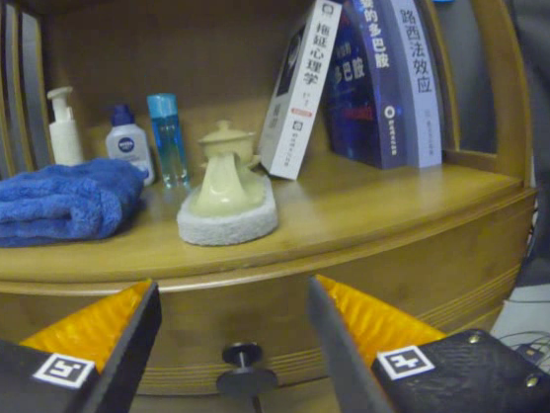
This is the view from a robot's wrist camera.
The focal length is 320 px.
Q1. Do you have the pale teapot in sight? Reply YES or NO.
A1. YES.

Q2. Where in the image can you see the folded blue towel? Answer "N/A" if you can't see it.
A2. (x=46, y=202)

